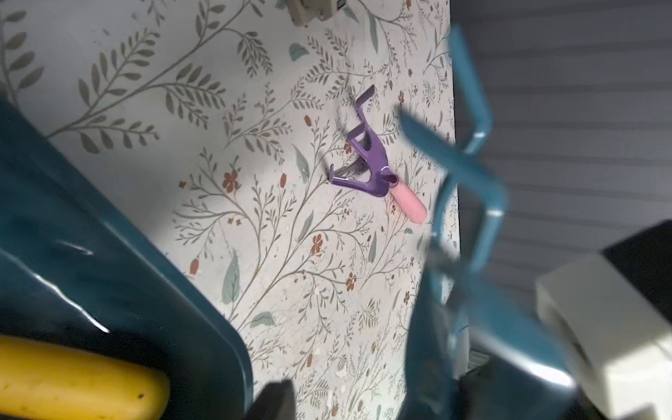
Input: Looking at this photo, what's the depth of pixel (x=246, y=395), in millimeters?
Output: ~173 mm
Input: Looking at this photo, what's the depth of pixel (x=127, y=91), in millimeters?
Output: ~178 mm
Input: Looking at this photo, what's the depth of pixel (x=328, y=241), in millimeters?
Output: ~329 mm
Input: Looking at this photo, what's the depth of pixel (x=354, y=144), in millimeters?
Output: ~344 mm
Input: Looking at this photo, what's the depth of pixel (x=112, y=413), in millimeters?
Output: ~155 mm
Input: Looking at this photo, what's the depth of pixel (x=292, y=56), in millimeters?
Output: ~265 mm
